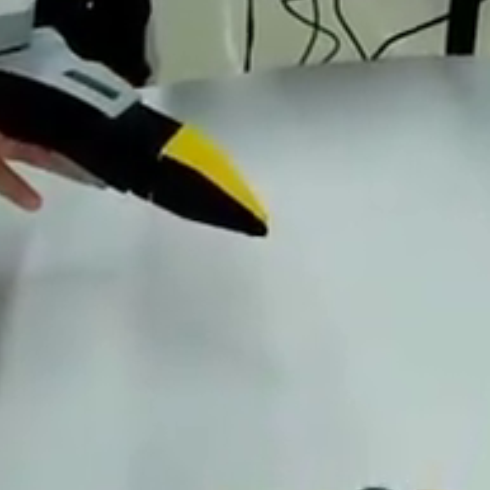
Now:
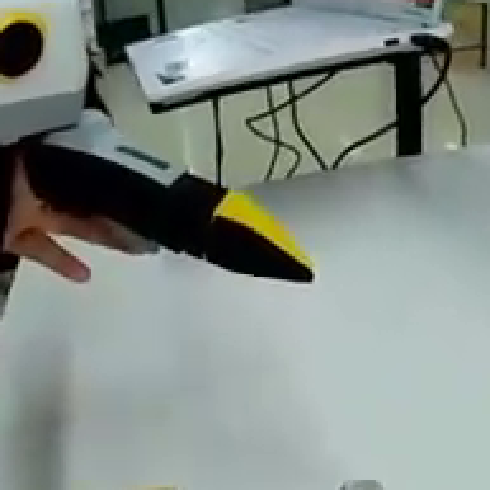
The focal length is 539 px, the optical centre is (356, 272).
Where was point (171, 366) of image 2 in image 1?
[151, 280]
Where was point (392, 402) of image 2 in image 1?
[411, 358]
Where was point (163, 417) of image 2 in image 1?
[132, 346]
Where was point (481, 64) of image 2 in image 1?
out of view
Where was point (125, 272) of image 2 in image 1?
hidden
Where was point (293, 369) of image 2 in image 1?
[295, 299]
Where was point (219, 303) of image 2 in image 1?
hidden
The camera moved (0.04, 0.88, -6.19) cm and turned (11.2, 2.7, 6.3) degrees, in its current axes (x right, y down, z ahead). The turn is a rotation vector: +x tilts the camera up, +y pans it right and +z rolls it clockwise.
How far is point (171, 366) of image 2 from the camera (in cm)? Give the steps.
Same point in image 1: (151, 280)
Lens distortion: too large to triangulate
Estimated depth ≈ 30.8 cm
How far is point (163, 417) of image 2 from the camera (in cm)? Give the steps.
Same point in image 1: (132, 346)
Lens distortion: too large to triangulate
Estimated depth ≈ 27.0 cm
